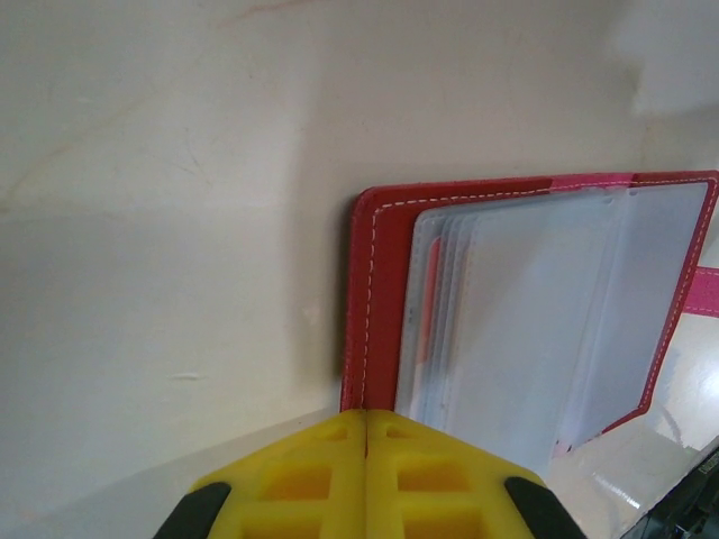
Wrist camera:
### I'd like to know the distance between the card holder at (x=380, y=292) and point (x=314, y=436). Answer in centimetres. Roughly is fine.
3 cm

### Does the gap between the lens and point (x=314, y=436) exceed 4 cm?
yes

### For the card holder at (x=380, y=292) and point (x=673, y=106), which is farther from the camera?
point (x=673, y=106)

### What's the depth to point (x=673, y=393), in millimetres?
253 mm

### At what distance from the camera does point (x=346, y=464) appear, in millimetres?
69 mm

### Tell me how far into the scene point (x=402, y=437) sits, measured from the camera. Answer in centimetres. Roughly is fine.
8 cm

